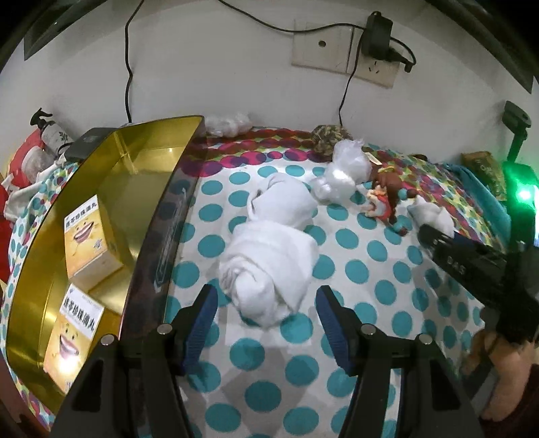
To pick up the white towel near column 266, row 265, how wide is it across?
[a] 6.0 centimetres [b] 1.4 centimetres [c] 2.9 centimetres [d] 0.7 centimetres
a
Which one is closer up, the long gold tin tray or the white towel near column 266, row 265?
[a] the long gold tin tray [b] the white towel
b
